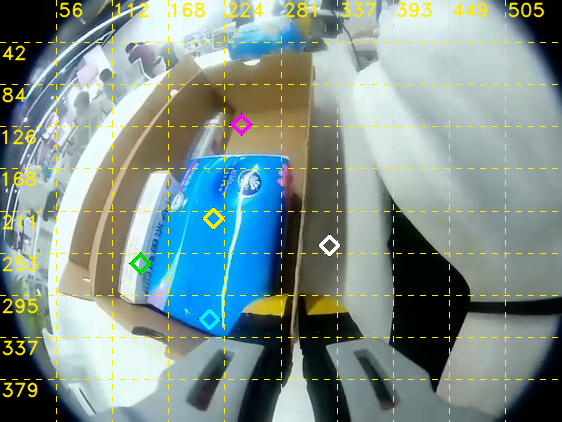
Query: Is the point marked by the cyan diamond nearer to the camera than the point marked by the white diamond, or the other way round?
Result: point marked by the cyan diamond
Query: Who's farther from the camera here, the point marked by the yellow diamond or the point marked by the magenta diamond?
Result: point marked by the magenta diamond
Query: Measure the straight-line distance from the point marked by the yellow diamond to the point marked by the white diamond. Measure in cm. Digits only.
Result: 9.8
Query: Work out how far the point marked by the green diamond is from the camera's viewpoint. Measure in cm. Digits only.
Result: 10.4
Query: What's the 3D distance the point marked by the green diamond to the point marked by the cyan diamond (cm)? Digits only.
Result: 7.2
